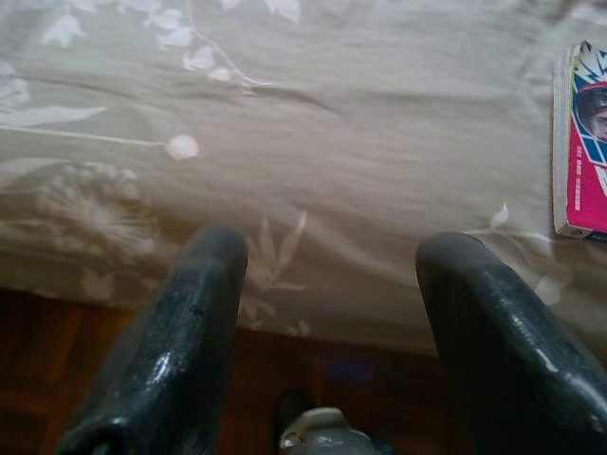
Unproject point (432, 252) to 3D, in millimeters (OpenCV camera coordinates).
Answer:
(33, 6, 94)

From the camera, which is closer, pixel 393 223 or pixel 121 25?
pixel 393 223

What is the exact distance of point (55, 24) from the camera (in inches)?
11.53

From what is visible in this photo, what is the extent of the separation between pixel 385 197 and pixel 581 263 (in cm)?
13.9

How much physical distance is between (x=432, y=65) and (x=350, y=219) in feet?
0.452

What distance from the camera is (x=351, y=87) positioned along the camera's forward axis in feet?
0.923

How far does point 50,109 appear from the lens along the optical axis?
275mm

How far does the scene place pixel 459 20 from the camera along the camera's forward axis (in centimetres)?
29.8

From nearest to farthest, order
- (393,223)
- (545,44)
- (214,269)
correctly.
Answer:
1. (214,269)
2. (393,223)
3. (545,44)

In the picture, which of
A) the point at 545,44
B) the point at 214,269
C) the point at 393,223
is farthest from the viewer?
the point at 545,44

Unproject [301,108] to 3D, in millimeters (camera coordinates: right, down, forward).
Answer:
(0, -87, 277)

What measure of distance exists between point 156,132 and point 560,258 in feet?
0.959

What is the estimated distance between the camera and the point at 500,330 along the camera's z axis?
6.3 centimetres

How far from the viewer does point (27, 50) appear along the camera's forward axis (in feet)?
0.940

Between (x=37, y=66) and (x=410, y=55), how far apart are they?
0.920ft

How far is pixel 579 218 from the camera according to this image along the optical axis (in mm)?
248

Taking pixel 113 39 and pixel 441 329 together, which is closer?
pixel 441 329

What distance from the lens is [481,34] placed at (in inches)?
11.60

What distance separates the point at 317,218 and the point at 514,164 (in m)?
0.145

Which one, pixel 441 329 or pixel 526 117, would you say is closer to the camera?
pixel 441 329

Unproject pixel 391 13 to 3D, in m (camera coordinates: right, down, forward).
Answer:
(0.072, -0.171, 0.299)

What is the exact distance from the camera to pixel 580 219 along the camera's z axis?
0.813ft

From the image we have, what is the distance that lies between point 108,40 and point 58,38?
0.038 metres
